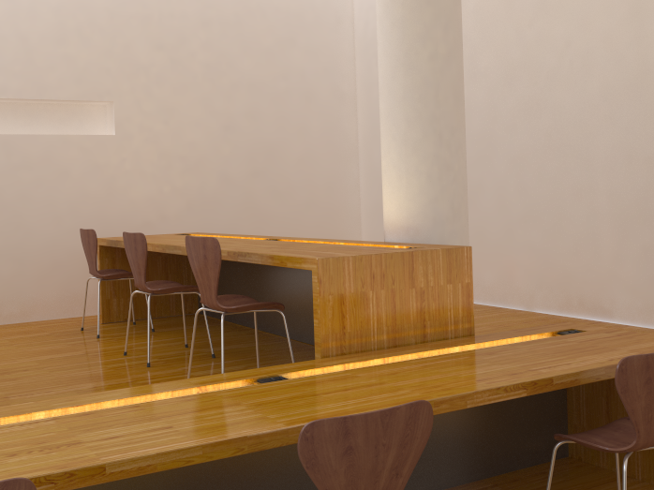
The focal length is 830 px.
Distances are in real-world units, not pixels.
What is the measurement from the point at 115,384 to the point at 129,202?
2.82 m

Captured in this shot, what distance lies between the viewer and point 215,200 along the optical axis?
22.5 feet

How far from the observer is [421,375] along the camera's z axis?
2.81 meters

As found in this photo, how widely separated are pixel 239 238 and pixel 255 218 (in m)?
1.78

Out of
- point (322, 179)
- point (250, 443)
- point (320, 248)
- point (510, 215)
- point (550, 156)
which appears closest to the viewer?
point (250, 443)

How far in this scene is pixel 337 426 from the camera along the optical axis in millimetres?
1975

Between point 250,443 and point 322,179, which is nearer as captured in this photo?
point 250,443

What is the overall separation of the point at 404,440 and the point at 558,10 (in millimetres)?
4068

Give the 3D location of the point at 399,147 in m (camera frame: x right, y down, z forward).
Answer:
(0.35, -0.47, 4.02)

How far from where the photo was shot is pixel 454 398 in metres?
2.52

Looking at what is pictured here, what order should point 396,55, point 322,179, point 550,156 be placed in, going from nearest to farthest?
1. point 396,55
2. point 550,156
3. point 322,179

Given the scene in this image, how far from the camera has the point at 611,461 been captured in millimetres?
3583

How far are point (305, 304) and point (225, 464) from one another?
1.92 meters

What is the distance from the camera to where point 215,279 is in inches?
139

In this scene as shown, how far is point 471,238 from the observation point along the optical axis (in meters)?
6.26

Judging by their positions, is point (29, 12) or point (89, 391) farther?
point (29, 12)

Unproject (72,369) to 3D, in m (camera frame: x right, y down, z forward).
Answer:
(-1.31, 0.64, 4.31)

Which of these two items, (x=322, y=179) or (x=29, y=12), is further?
(x=322, y=179)

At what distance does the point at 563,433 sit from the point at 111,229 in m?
3.94

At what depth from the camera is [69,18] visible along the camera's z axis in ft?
20.4

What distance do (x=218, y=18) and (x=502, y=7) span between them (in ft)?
7.79

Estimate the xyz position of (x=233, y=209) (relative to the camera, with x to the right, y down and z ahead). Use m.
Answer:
(-0.78, -0.30, 6.95)

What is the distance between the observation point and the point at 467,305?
3.54 meters
